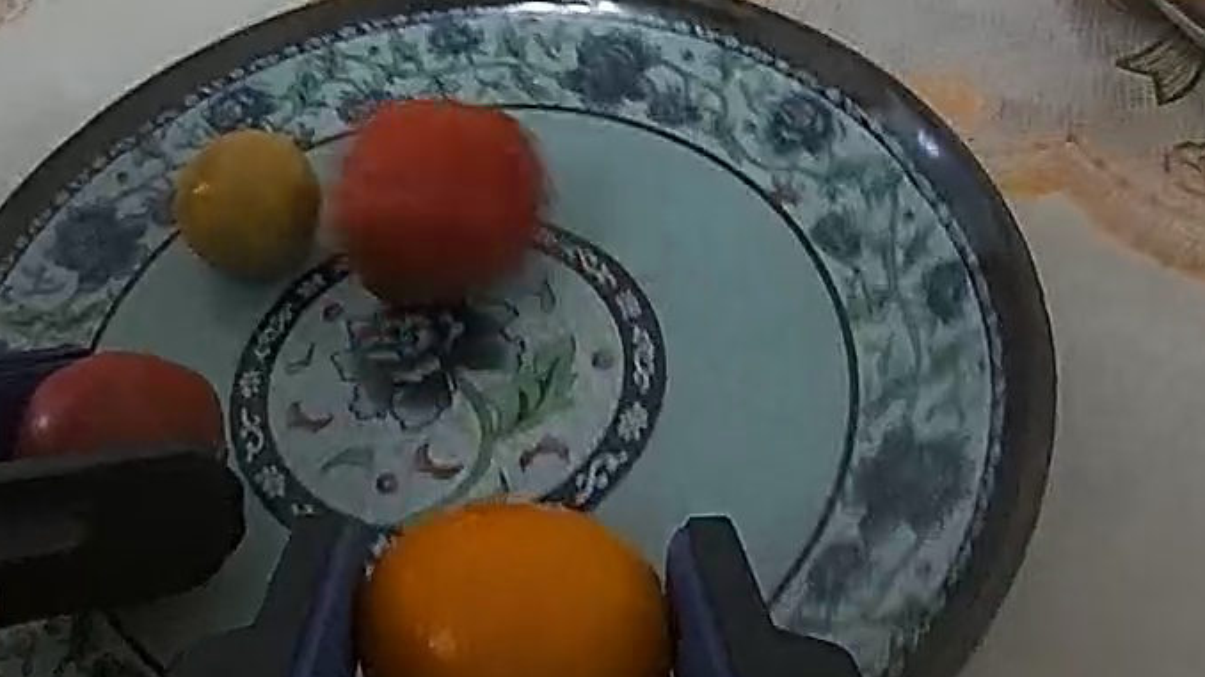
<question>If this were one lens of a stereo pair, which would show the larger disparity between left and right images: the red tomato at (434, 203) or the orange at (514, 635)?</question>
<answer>the orange</answer>
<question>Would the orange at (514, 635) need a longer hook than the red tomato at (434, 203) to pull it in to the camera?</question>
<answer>no</answer>
